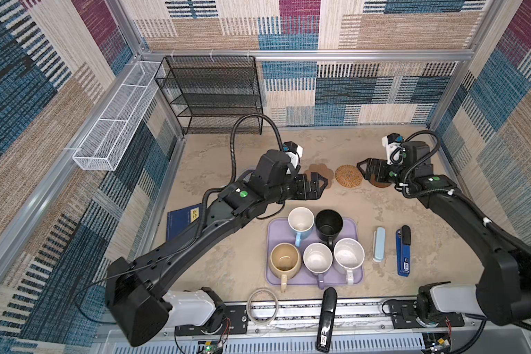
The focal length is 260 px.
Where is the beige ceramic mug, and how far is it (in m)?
(285, 259), 0.850 m
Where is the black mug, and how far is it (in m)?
(329, 222), 0.872 m
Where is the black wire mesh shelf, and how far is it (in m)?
(208, 95), 1.121 m
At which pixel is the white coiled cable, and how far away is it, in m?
(258, 289), 0.788 m
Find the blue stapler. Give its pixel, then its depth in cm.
(403, 254), 85.5 cm
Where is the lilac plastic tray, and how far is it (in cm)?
(300, 251), 79.7 cm
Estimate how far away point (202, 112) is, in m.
1.186
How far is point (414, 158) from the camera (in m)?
0.663
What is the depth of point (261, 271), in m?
0.835
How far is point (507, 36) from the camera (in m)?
0.813
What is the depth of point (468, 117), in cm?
101.2
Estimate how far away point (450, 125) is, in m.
1.131
